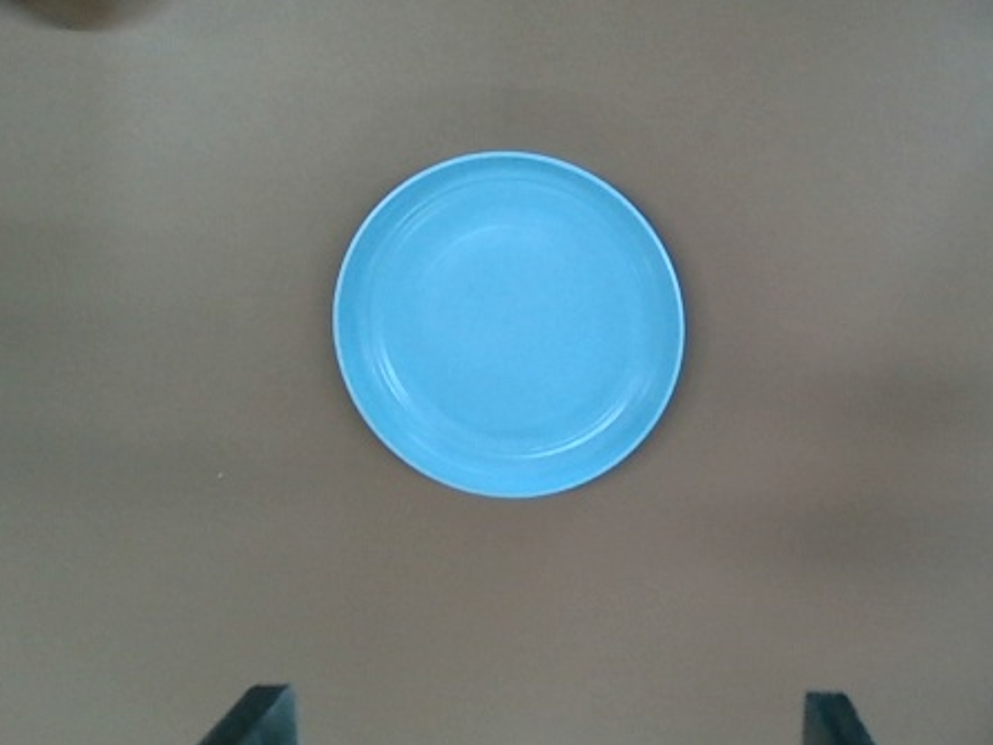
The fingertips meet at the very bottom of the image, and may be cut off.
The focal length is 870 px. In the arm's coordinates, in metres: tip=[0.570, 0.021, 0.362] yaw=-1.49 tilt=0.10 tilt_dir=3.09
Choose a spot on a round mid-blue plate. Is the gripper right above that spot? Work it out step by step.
Round mid-blue plate: pixel (507, 315)
Where the gripper would land: (598, 367)
Gap right in the picture ≈ -0.053 m
Gap up in the picture ≈ 0.031 m
Picture right, in the arm's axes = (cos(yaw), sin(yaw)) = (cos(-1.49), sin(-1.49)) = (0.081, -0.997)
Picture up, in the arm's axes = (-sin(yaw), cos(yaw)) = (0.997, 0.081)
Move = gap right * picture right + gap up * picture up = -0.053 * (0.081, -0.997) + 0.031 * (0.997, 0.081) = (0.027, 0.055) m
Target = tip + move = (0.570, 0.021) + (0.027, 0.055) = (0.597, 0.076) m
Distance to move = sqrt(0.027^2 + 0.055^2) = 0.061 m
Lined up (within 0.02 m)? 0.061 >= 0.02, so no
